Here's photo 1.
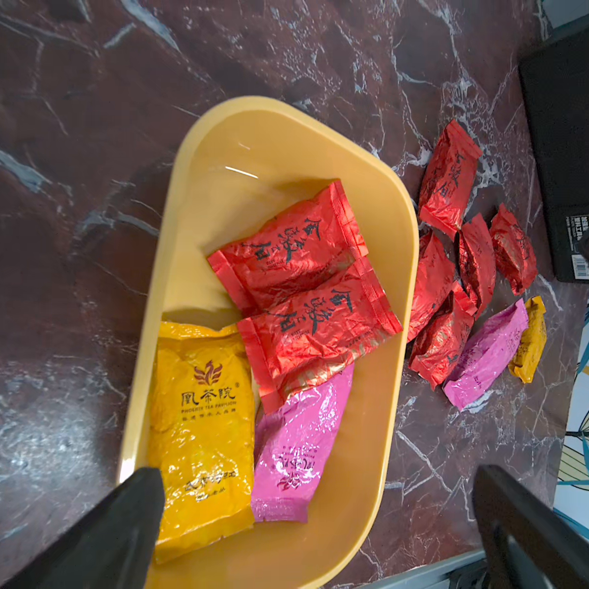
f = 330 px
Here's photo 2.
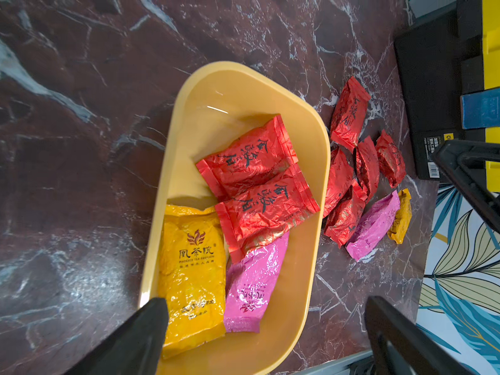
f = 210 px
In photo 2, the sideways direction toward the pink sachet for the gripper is right.
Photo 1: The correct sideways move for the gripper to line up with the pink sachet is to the right.
